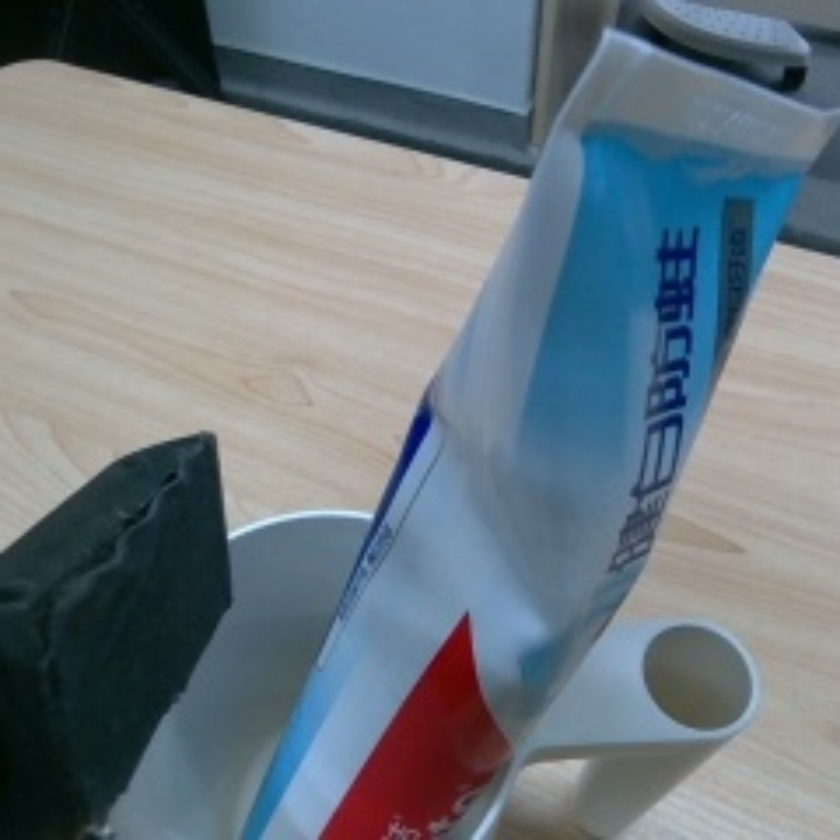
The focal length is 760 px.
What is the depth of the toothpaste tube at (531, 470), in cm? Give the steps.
Physical span ≈ 3.7 cm
Edge pixels: (416, 421), (657, 525)
Apparent span = √((657 − 416)² + (525 − 421)²) = 262 px
Distance = focal length × physical span ÷ apparent span = 760 × 3.7 ÷ 262 = 10.7 cm
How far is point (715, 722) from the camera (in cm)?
14.1
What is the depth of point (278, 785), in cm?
14.3
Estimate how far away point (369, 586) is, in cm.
12.2
